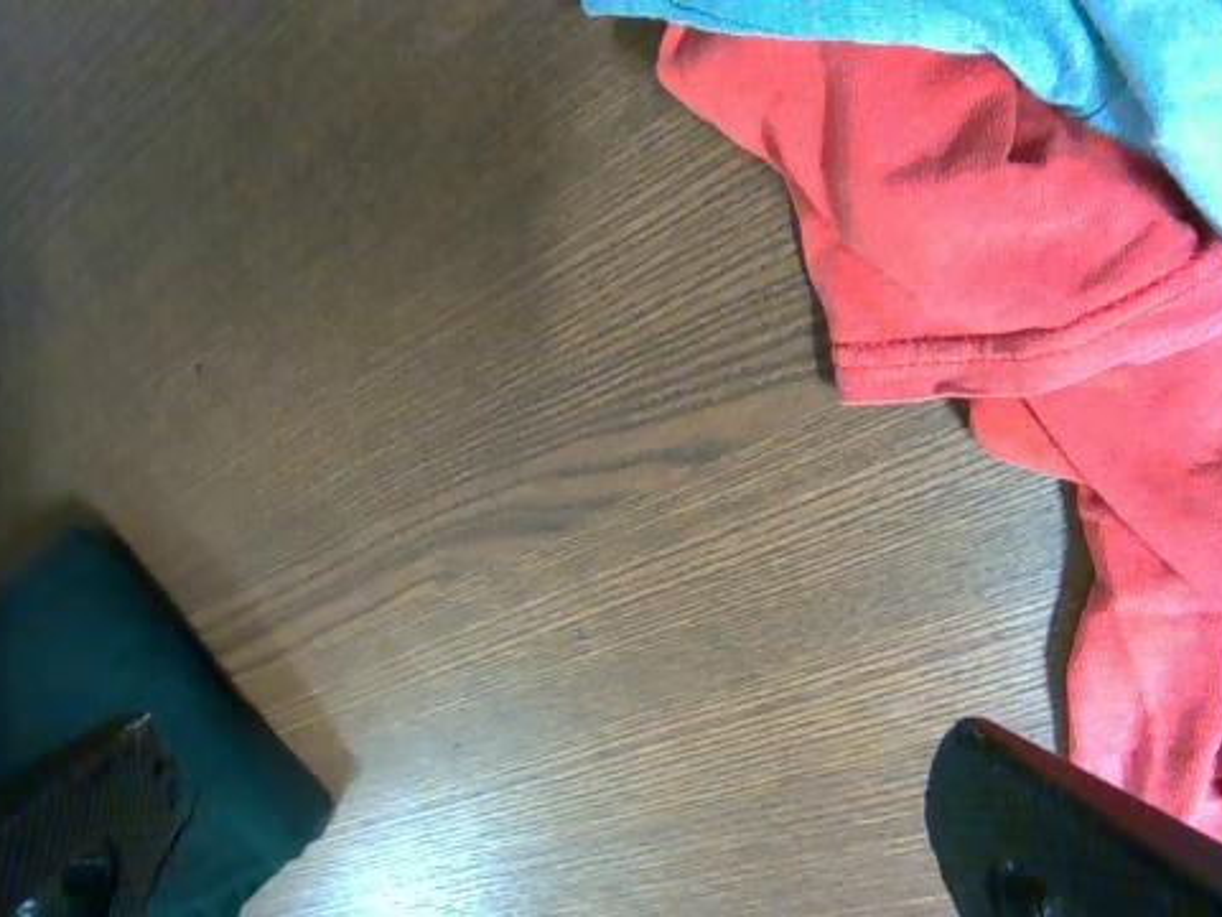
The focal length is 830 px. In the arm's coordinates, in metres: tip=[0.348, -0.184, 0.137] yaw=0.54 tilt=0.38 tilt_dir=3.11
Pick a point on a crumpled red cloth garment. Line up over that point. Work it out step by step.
Crumpled red cloth garment: pixel (1017, 281)
Going straight down, the gripper lands at: (721, 469)
Gap right in the picture ≈ 0.064 m
Gap up in the picture ≈ 0.052 m
Picture right, in the arm's axes = (cos(yaw), sin(yaw)) = (cos(0.54), sin(0.54)) = (0.858, 0.514)
Picture up, in the arm's axes = (-sin(yaw), cos(yaw)) = (-0.514, 0.858)
Move = gap right * picture right + gap up * picture up = 0.064 * (0.858, 0.514) + 0.052 * (-0.514, 0.858) = (0.028, 0.078) m
New position = tip + move = (0.348, -0.184) + (0.028, 0.078) = (0.376, -0.106) m
Distance to move = sqrt(0.028^2 + 0.078^2) = 0.083 m
Lined up to begin with (within 0.02 m)? 0.083 >= 0.02, so no
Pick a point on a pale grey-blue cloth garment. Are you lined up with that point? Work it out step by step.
Pale grey-blue cloth garment: pixel (1118, 62)
Going straight down, the gripper lands at: (721, 469)
Gap right in the picture ≈ 0.074 m
Gap up in the picture ≈ 0.092 m
Picture right, in the arm's axes = (cos(yaw), sin(yaw)) = (cos(0.54), sin(0.54)) = (0.858, 0.514)
Picture up, in the arm's axes = (-sin(yaw), cos(yaw)) = (-0.514, 0.858)
Move = gap right * picture right + gap up * picture up = 0.074 * (0.858, 0.514) + 0.092 * (-0.514, 0.858) = (0.016, 0.117) m
New position = tip + move = (0.348, -0.184) + (0.016, 0.117) = (0.364, -0.067) m
Distance to move = sqrt(0.016^2 + 0.117^2) = 0.118 m
Lined up (within 0.02 m)? 0.118 >= 0.02, so no
